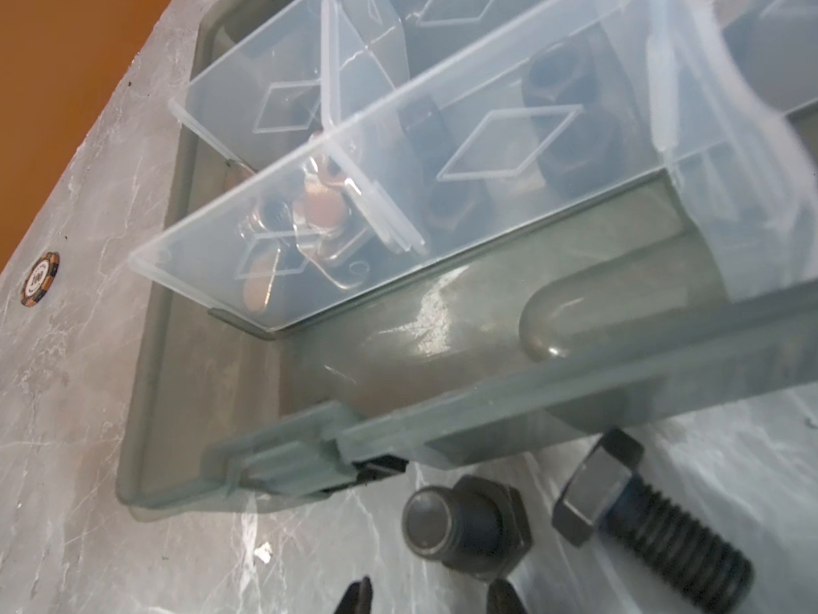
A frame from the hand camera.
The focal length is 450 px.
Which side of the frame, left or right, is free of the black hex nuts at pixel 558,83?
left
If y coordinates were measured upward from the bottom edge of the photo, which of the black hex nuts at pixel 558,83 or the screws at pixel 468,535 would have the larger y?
the black hex nuts
